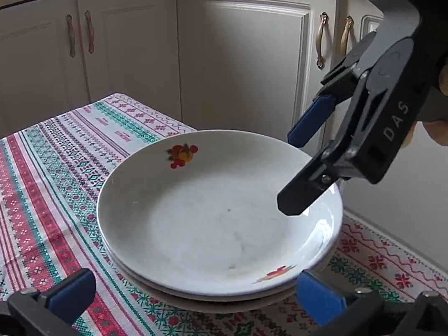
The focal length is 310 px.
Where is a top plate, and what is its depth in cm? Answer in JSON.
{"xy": [187, 212], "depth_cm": 26.0}
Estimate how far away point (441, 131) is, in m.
0.151
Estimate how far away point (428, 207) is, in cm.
60.3
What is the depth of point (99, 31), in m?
0.876
